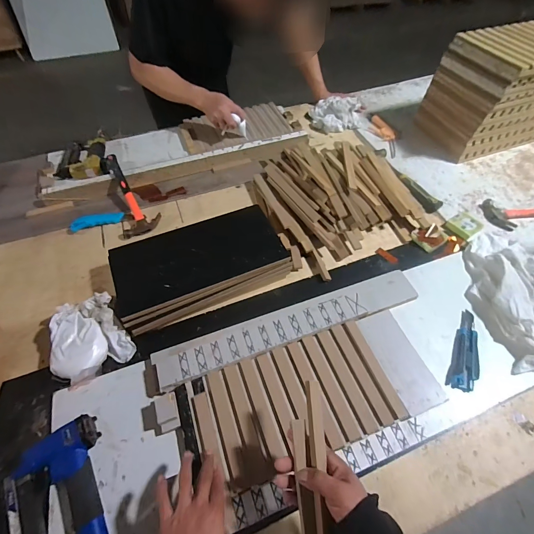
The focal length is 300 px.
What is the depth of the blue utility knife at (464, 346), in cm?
58.9
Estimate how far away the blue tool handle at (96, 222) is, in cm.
80.2
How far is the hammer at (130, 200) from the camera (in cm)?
82.2
